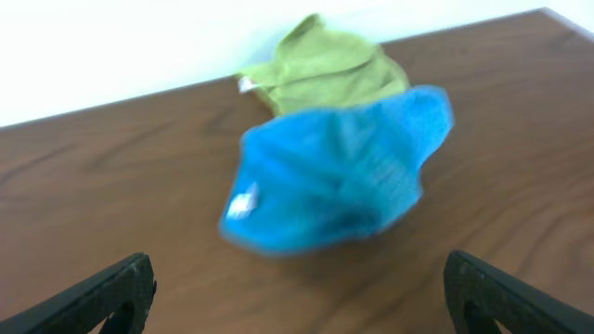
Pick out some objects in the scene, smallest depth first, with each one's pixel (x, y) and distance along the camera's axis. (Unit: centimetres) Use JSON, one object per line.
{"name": "blue cloth", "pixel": [322, 176], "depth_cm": 27.2}
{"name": "green cloth", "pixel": [315, 65], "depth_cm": 34.1}

